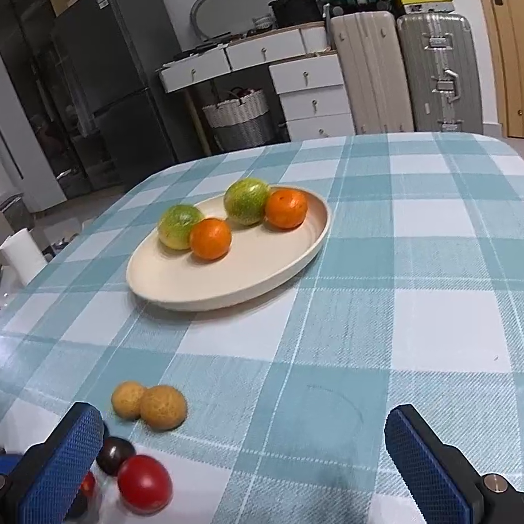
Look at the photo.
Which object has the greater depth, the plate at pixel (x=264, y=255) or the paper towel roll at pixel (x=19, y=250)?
The paper towel roll.
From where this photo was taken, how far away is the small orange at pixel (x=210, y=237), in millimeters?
About 313 mm.
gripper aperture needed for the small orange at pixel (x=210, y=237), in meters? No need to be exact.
About 0.04 m.
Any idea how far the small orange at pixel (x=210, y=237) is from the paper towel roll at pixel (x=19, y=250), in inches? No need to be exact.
About 21 in.
